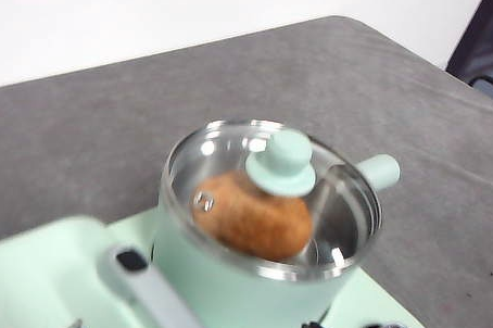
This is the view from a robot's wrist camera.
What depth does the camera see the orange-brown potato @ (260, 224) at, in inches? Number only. 13.8
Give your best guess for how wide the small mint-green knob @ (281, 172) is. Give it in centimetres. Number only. 4.4
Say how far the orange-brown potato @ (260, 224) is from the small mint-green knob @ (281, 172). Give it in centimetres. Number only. 4.4
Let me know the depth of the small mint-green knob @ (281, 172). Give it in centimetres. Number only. 32.7
